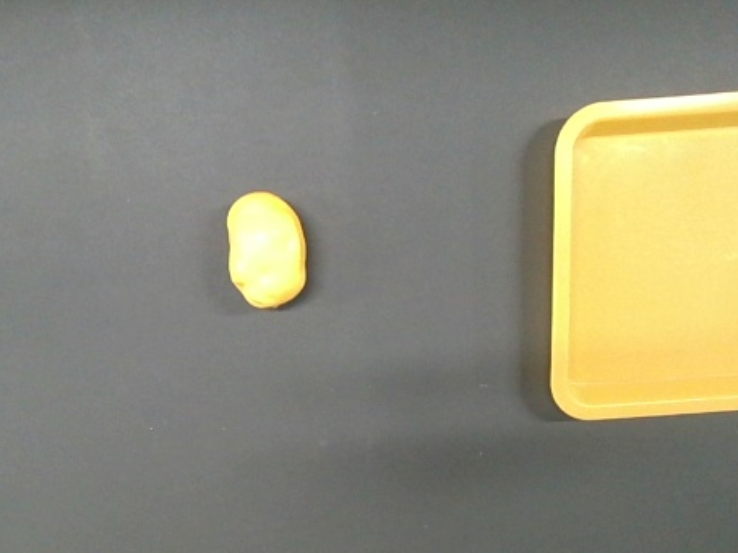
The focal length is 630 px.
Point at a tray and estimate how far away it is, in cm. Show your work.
Pixel: (685, 192)
Opposite edges: (682, 98), (682, 412)
Size in the image = 412 - 98 = 314 px
Physical size ≈ 26.1 cm
Depth = focal length · physical size / size in the image = 630 · 26.1 / 314 = 52.4 cm
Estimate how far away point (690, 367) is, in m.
0.563
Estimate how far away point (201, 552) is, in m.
0.613
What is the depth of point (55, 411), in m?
0.583
